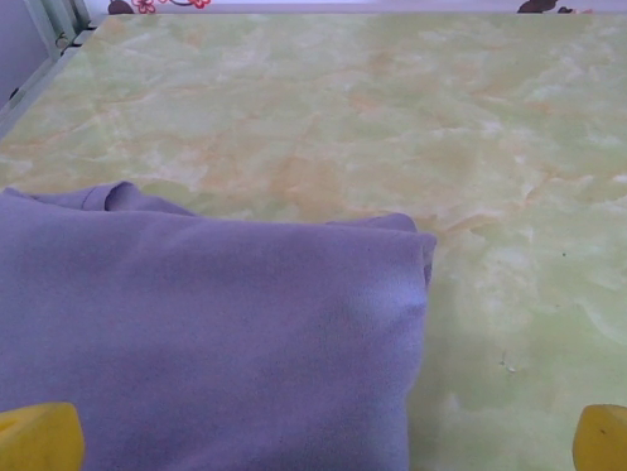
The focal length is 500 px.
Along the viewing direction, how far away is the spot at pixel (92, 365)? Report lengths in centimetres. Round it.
15 cm
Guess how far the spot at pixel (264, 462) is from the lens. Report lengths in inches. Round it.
5 in
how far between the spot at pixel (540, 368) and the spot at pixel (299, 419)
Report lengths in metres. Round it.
0.10 m
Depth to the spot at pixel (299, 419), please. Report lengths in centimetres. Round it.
13 cm
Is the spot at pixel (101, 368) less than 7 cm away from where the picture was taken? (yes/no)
no
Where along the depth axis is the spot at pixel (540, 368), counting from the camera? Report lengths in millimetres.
177 mm
